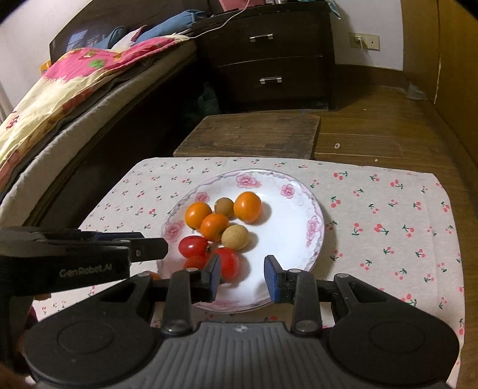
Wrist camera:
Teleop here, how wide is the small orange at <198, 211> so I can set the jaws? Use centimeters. about 3.4cm
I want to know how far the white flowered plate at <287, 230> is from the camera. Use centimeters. about 24.4cm
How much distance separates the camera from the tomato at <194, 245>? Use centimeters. about 23.4cm
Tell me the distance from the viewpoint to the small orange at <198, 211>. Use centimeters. about 25.9cm
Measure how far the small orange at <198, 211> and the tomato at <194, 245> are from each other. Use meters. about 0.044m
